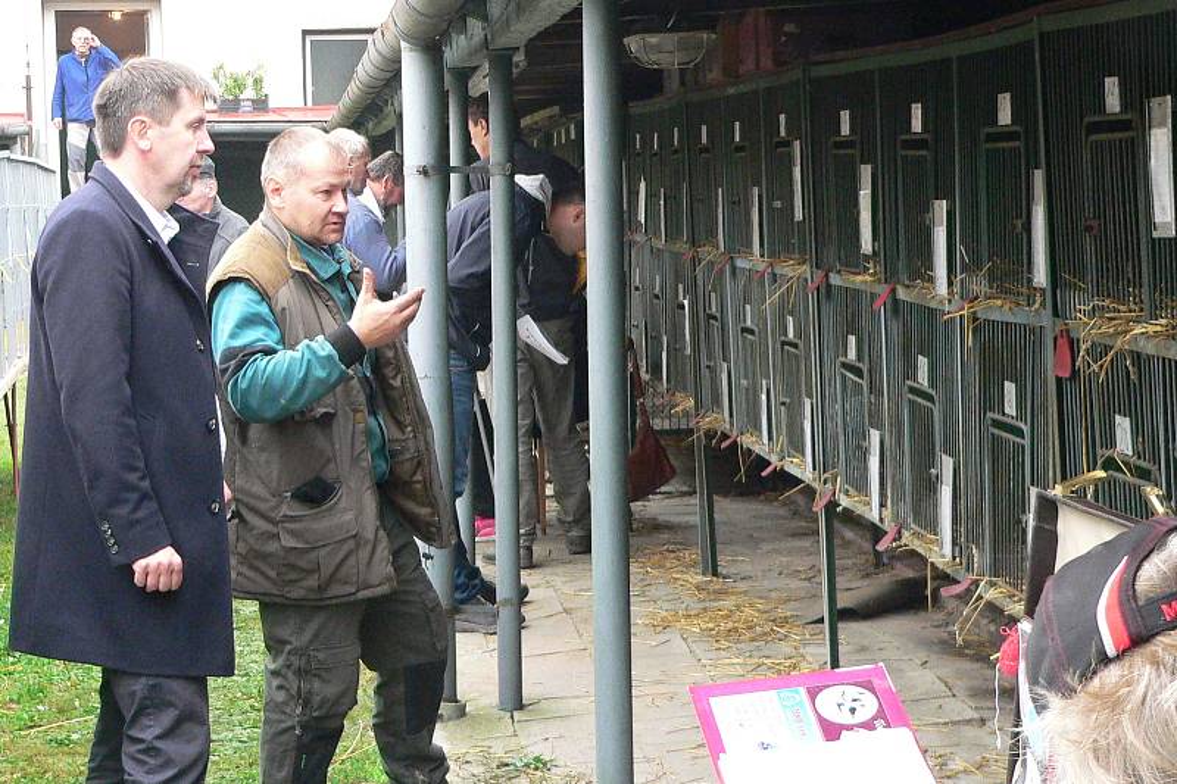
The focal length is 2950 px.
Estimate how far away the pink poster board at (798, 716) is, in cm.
473.6
